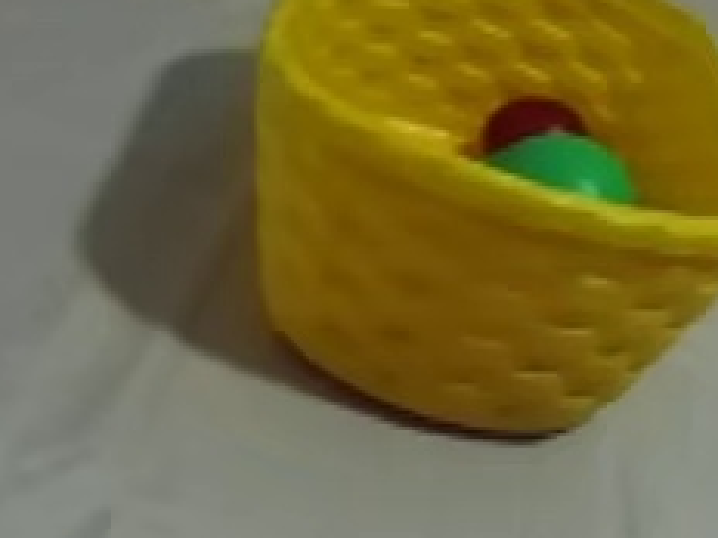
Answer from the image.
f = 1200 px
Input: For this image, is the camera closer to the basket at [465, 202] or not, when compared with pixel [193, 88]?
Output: Yes
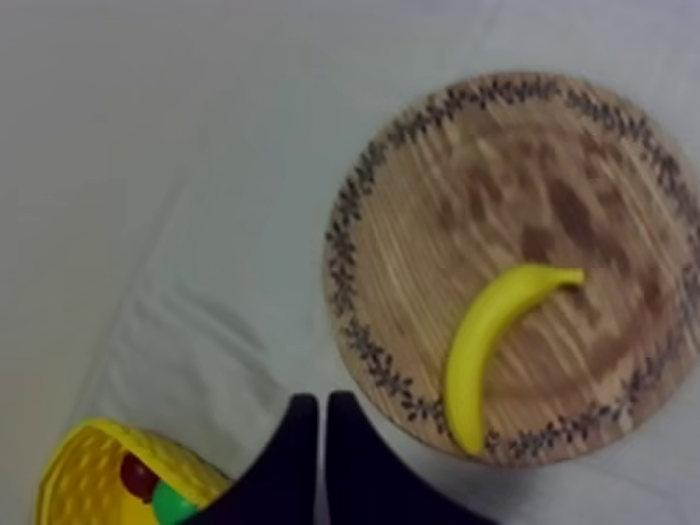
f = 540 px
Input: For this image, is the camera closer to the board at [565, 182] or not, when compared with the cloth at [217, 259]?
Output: Yes
